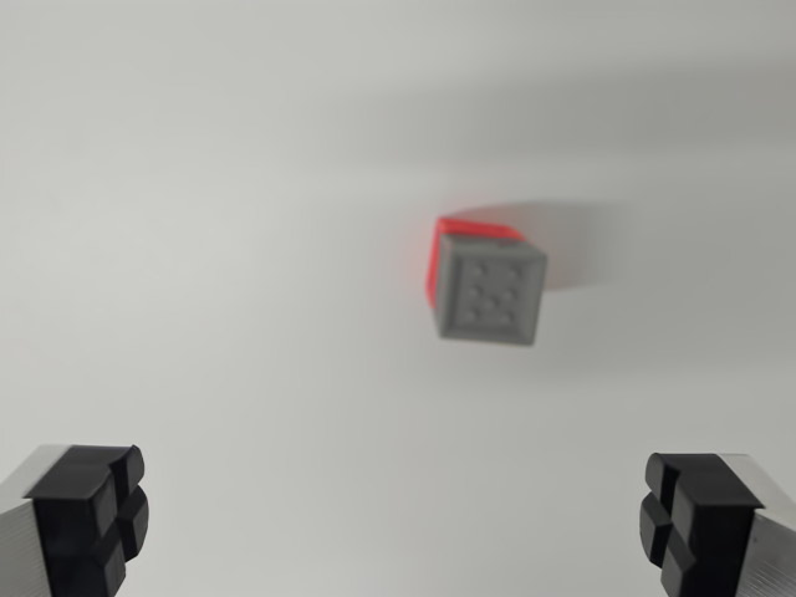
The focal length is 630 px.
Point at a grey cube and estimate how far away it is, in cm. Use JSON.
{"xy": [490, 279], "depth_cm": 35.4}
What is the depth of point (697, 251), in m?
0.46
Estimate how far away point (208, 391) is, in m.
0.47
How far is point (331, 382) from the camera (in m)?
0.47
